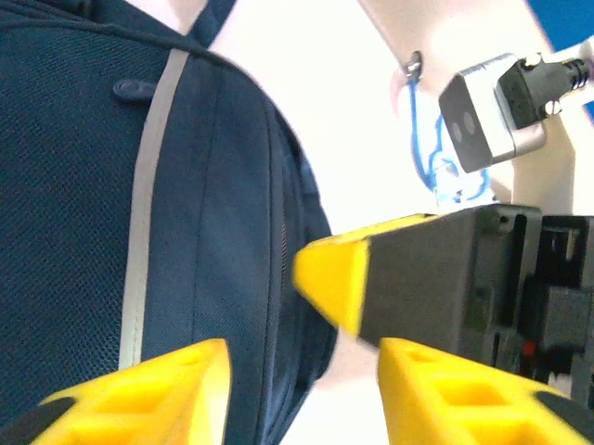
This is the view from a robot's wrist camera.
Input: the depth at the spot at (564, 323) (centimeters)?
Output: 11 centimeters
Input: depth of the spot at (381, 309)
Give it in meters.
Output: 0.12 meters
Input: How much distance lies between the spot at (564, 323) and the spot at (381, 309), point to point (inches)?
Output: 2 inches
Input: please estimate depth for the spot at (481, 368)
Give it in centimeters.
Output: 7 centimeters
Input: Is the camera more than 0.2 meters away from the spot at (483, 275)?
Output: no
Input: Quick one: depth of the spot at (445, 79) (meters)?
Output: 0.53 meters
